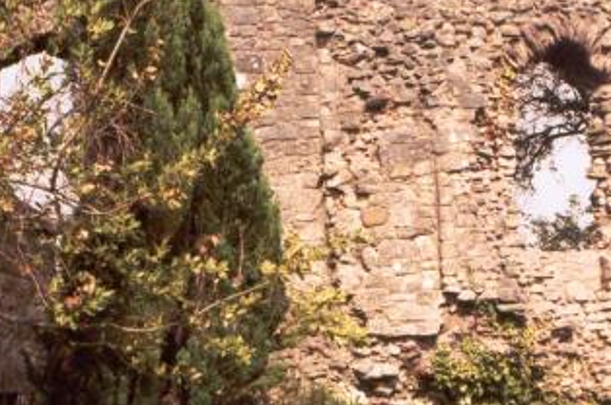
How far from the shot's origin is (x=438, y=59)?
20.8 m

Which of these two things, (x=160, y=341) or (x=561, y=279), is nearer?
(x=160, y=341)

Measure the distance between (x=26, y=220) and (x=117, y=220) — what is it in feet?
2.82

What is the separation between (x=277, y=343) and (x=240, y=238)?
1368 mm

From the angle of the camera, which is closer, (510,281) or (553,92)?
(510,281)

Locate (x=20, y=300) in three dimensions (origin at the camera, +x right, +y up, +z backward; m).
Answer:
(-3.12, -1.07, -15.89)

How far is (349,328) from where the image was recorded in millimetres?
15093

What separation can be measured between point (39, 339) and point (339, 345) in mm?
5850

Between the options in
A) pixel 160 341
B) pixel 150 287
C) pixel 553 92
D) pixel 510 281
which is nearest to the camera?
pixel 150 287

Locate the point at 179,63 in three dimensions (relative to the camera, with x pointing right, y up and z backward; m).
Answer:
(-1.34, 1.49, -15.71)

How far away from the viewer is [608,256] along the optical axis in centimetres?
2105

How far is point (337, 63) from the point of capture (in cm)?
2113

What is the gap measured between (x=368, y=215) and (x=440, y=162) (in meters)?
1.22

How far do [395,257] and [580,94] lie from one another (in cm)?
958

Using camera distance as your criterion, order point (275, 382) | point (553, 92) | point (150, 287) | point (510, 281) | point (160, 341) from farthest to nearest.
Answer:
1. point (553, 92)
2. point (510, 281)
3. point (275, 382)
4. point (160, 341)
5. point (150, 287)

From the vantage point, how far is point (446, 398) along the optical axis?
19953 millimetres

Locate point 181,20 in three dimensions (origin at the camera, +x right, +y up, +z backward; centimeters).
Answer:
(-132, 194, -1570)

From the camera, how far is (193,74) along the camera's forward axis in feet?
52.8

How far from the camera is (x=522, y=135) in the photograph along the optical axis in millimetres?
30055

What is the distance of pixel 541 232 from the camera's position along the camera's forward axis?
33786 millimetres

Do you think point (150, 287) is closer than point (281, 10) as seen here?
Yes

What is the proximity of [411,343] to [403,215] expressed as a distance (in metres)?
1.81

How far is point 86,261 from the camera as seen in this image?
12.2m
